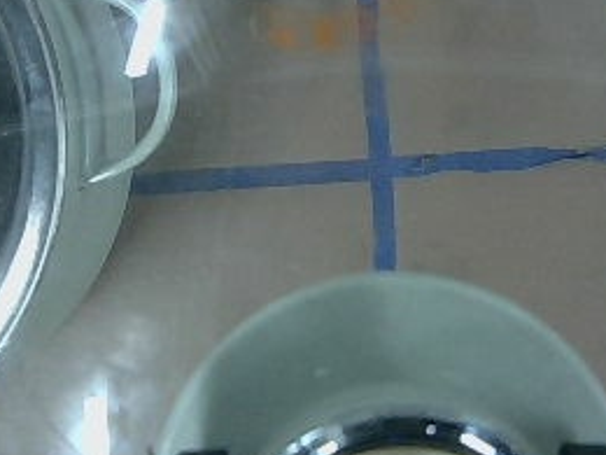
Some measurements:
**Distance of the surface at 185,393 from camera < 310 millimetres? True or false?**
True.

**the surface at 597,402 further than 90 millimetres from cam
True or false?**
True.

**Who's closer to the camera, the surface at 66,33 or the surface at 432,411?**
The surface at 432,411.

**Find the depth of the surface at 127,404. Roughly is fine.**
Maybe 509 millimetres.

